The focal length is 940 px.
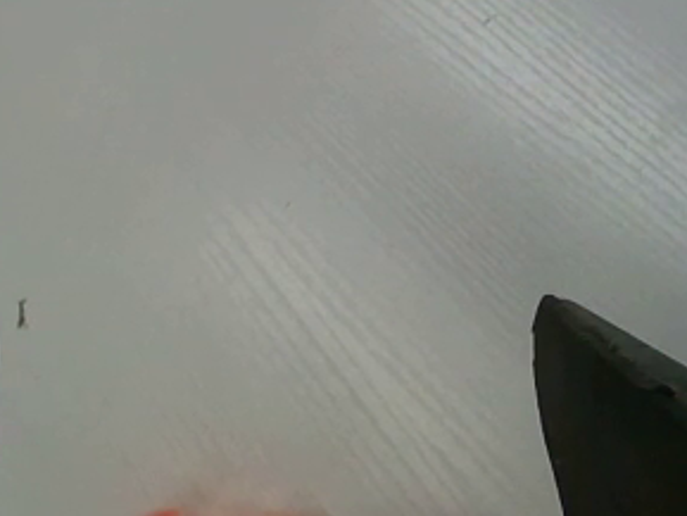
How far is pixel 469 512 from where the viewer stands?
29.5cm

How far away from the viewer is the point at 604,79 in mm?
292

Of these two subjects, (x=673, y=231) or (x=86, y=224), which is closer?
(x=673, y=231)

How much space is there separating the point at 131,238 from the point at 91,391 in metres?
0.063

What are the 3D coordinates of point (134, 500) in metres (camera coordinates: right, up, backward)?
(-0.079, -0.091, -0.356)

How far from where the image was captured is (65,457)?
0.375 metres

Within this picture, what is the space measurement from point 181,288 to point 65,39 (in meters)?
0.135

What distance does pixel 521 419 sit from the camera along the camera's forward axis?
0.291 metres

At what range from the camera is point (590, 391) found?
12.3cm

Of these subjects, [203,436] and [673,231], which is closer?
[673,231]

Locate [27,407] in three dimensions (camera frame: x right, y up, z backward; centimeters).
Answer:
(-13.2, -6.2, -38.9)

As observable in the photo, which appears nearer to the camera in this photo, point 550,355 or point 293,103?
point 550,355

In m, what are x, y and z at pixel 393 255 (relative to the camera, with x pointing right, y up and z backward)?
(0.016, 0.001, -0.319)

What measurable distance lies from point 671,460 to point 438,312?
21.0 centimetres

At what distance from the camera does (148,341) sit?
0.363 meters

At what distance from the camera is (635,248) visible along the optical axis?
282 millimetres

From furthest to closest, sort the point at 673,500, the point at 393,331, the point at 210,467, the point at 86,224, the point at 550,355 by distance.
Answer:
the point at 86,224, the point at 210,467, the point at 393,331, the point at 550,355, the point at 673,500

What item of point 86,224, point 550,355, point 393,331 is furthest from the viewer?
point 86,224

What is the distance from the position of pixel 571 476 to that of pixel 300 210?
217 millimetres

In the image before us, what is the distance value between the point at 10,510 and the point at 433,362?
0.197 metres

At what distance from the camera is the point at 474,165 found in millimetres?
309

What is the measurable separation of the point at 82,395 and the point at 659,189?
232 mm

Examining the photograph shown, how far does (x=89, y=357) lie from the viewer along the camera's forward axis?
37.6cm
